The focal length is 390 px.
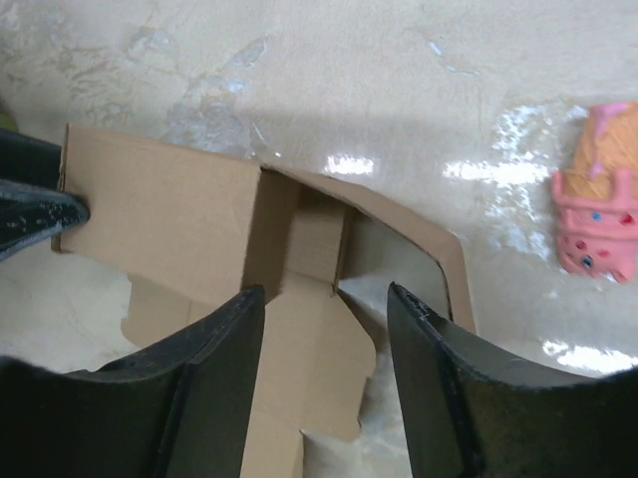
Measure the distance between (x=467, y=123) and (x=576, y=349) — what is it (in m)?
0.125

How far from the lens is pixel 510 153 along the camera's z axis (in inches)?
7.68

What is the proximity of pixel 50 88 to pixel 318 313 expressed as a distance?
0.299 m

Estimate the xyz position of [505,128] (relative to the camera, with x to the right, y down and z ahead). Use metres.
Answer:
(0.090, -0.058, 0.195)

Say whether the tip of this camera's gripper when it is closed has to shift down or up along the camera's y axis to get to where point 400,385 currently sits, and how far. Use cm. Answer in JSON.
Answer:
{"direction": "down", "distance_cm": 2.6}

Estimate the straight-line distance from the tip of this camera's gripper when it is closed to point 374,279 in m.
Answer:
0.083

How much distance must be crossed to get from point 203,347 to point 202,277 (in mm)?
66

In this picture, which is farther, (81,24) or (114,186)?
(81,24)

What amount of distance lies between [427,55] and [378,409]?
0.661 feet

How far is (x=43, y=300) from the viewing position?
1.133ft

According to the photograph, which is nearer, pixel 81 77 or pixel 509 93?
pixel 509 93

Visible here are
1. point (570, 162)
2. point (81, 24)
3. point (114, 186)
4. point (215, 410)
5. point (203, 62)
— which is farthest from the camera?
point (81, 24)

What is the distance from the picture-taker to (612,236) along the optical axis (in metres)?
0.154

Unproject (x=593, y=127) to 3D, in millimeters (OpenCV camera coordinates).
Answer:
(107, -47, 156)

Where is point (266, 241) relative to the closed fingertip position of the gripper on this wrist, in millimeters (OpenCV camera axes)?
(-22, -19, 2)

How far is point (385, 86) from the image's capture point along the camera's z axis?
0.217m

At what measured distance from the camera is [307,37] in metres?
0.233

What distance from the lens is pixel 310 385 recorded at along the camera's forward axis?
0.783 feet

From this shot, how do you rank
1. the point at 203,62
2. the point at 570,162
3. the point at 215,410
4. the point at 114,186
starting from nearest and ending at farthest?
the point at 215,410 < the point at 114,186 < the point at 570,162 < the point at 203,62

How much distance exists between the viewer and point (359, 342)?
22.2 cm

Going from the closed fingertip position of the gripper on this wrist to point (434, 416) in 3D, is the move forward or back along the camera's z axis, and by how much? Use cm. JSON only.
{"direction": "back", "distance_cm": 6.5}

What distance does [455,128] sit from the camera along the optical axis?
205mm

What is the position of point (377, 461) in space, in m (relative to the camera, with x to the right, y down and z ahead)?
(0.030, 0.130, 0.233)

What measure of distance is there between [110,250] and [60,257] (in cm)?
21.2

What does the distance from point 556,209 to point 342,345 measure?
0.436ft

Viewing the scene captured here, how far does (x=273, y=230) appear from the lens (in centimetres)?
15.4

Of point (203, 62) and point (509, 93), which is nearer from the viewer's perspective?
point (509, 93)
